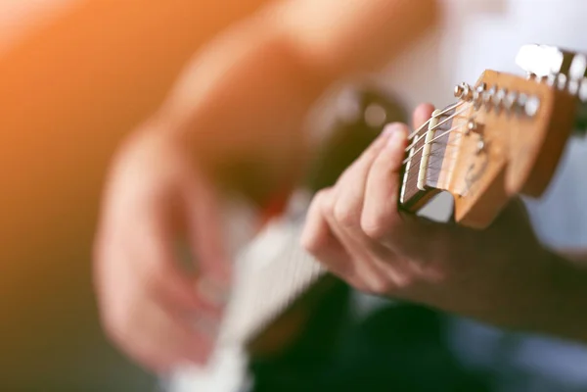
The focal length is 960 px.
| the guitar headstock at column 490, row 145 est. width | 85mm |
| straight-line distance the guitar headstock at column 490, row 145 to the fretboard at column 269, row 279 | 504mm |
